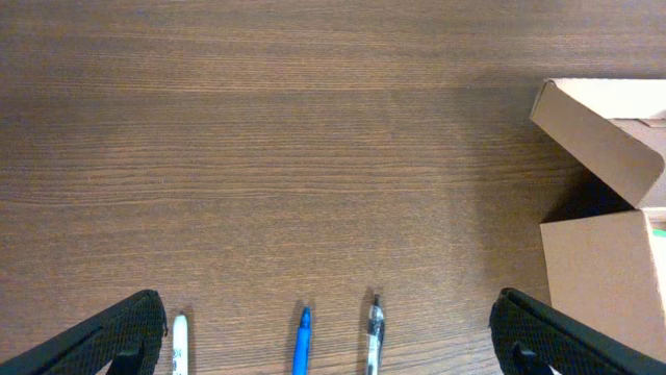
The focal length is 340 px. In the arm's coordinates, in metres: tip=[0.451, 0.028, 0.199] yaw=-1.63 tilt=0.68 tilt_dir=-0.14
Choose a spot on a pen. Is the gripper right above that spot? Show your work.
Pen: at (304, 343)
Going straight down, the gripper lands at: (317, 278)
Gap right in the picture ≈ -0.010 m
Gap up in the picture ≈ -0.052 m
Picture right, in the arm's axes = (cos(yaw), sin(yaw)) = (cos(-1.63), sin(-1.63)) = (-0.059, -0.998)
Picture up, in the arm's axes = (-sin(yaw), cos(yaw)) = (0.998, -0.059)
Move = gap right × picture right + gap up × picture up = -0.010 × (-0.059, -0.998) + (-0.052) × (0.998, -0.059) = (-0.051, 0.013) m
Target = tip + move = (0.451, 0.028) + (-0.051, 0.013) = (0.400, 0.041) m
Distance to move = √((-0.051)² + 0.013²) = 0.053 m
Lined up (within 0.02 m)? 0.053 ≥ 0.02, so no
